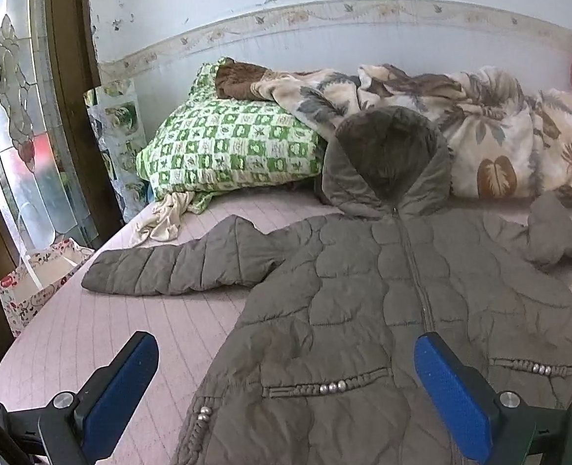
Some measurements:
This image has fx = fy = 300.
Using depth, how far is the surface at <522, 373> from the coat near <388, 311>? 197 mm.
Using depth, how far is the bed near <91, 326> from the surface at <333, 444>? 433 mm.
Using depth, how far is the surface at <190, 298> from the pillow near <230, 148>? 391 mm.
